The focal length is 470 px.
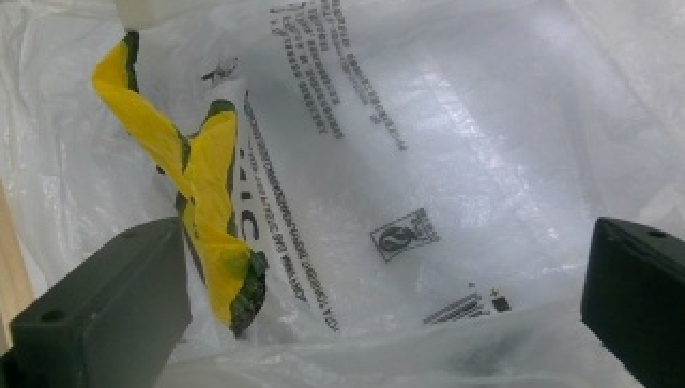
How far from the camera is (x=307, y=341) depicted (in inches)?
6.00

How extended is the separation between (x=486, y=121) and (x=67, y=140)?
184mm

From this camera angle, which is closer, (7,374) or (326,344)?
(7,374)

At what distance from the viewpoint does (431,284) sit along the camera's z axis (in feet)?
0.534

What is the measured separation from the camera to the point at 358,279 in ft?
0.552

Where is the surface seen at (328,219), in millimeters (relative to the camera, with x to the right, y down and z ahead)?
(-5, 10, 179)

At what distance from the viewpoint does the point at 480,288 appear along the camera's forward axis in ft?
0.523

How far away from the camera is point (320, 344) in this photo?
0.150 m

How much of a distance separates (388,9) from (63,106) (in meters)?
0.159

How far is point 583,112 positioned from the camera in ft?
0.609

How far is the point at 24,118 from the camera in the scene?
22.1 cm

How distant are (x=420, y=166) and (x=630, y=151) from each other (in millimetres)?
79

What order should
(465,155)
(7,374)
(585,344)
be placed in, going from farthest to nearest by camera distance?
1. (465,155)
2. (585,344)
3. (7,374)

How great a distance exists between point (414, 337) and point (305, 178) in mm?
76

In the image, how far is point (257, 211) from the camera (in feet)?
0.591

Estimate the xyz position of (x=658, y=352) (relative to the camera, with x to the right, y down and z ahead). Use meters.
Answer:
(0.053, 0.027, 0.077)

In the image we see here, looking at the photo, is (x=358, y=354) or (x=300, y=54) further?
(x=300, y=54)

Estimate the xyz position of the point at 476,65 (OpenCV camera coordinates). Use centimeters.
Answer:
(5.9, -5.6, 20.5)

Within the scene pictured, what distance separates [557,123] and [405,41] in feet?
0.251

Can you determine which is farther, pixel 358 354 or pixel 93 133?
pixel 93 133

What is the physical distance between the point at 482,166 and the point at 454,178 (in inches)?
0.48

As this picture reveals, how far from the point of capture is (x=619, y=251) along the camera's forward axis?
0.085 meters

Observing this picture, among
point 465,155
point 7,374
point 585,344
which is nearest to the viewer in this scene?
point 7,374
